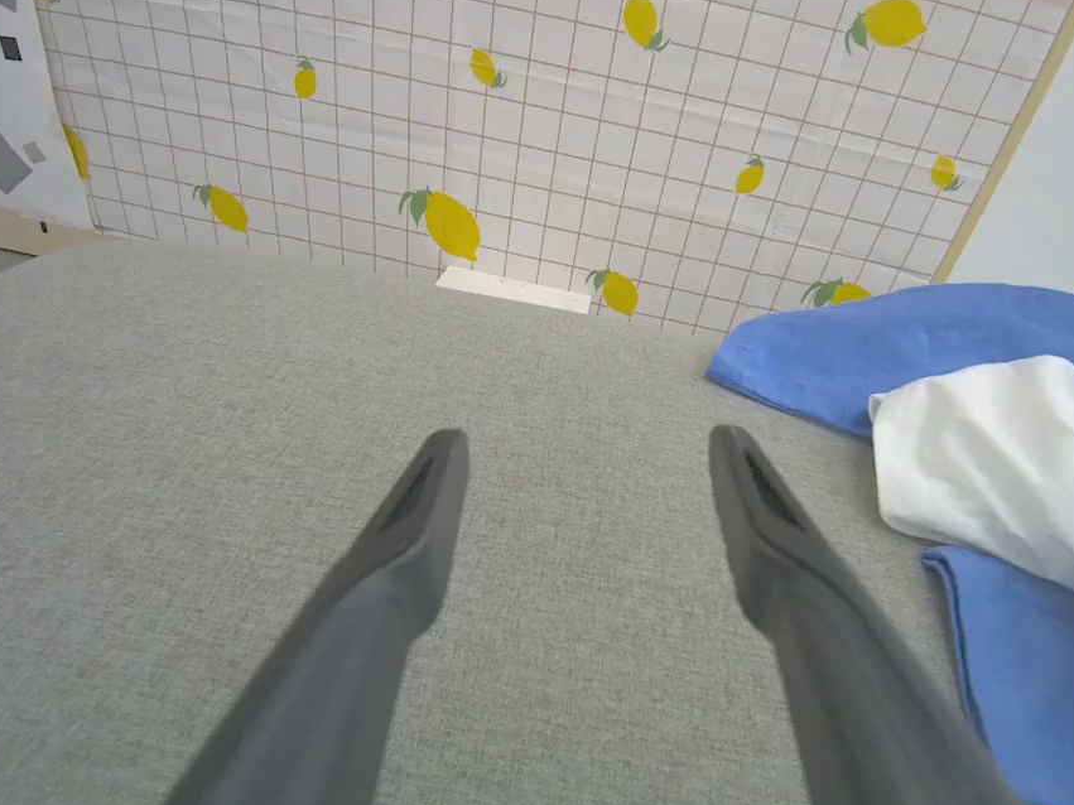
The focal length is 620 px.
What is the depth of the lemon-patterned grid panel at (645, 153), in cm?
85.8
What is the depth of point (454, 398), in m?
0.30
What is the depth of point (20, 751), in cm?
14.9
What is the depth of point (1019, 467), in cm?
25.2
